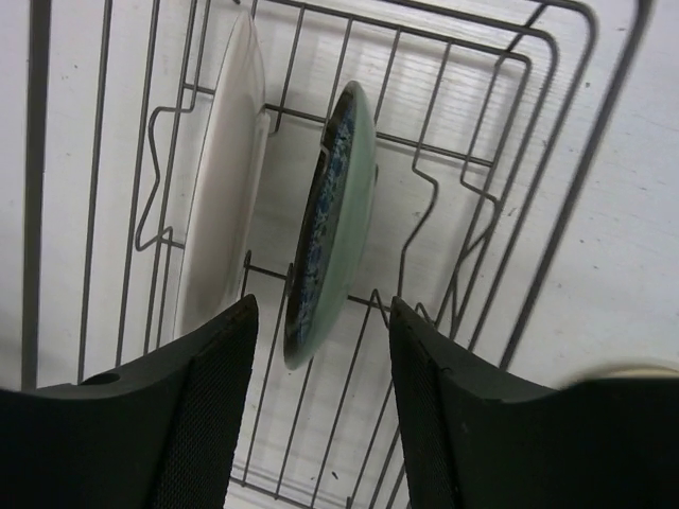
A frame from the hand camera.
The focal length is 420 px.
**Question:** Tell me which of the white plate near (218,212) and the point at (576,226) is more distant from the lens.
**Answer:** point at (576,226)

**Question:** Distance from camera: which is greater, the teal plate near (334,212) or the point at (132,282)?
**Answer:** point at (132,282)

**Question:** Range to the point at (222,205), in centimetres? Leave out the unit.
**Answer:** 16.6

